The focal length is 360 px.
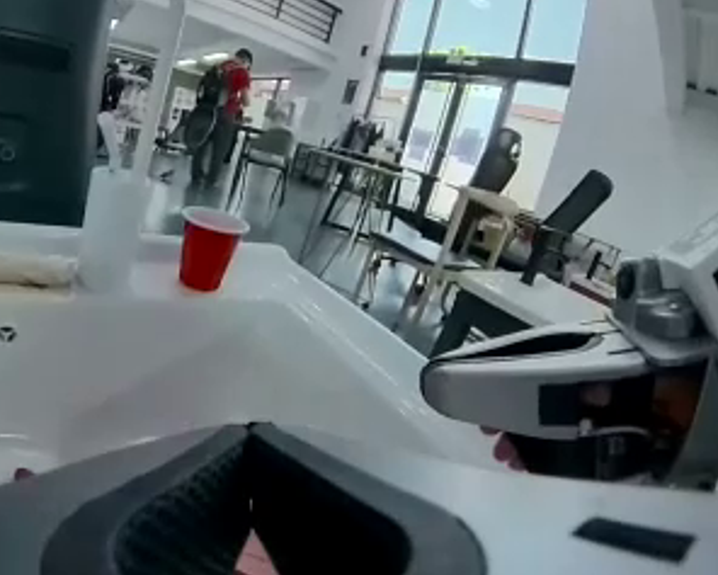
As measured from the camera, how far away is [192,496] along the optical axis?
0.238 ft

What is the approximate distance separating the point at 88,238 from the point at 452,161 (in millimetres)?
5547

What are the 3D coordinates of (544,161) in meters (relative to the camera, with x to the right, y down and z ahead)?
(2.387, -1.485, 4.491)

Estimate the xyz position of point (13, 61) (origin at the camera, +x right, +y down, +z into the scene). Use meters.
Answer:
(-0.463, -0.316, 0.297)

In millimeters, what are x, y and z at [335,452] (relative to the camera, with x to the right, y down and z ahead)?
(-4, 42, 93)

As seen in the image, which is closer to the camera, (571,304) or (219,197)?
(571,304)

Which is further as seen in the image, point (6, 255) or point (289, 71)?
point (289, 71)

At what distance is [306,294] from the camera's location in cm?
44.2

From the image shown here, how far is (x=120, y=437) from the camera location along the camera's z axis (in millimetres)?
310

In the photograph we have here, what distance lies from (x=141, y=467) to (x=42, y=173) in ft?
1.935

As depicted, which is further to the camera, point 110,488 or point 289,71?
point 289,71

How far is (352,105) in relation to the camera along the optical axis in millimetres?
5903

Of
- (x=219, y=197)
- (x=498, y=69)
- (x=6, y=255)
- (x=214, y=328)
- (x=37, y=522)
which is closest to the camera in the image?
(x=37, y=522)

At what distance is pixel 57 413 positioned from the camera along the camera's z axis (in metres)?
0.261

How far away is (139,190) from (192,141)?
3.455 metres

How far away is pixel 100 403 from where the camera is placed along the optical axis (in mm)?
293

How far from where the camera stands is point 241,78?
122.43 inches

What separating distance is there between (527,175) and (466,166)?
856mm

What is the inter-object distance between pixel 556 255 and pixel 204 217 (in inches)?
81.90

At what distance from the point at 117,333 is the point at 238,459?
27.1 centimetres

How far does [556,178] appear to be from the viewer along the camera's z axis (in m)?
4.127

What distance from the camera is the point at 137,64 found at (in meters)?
4.248

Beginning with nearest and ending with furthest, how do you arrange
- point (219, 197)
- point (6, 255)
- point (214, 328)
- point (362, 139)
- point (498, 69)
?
point (6, 255), point (214, 328), point (219, 197), point (498, 69), point (362, 139)
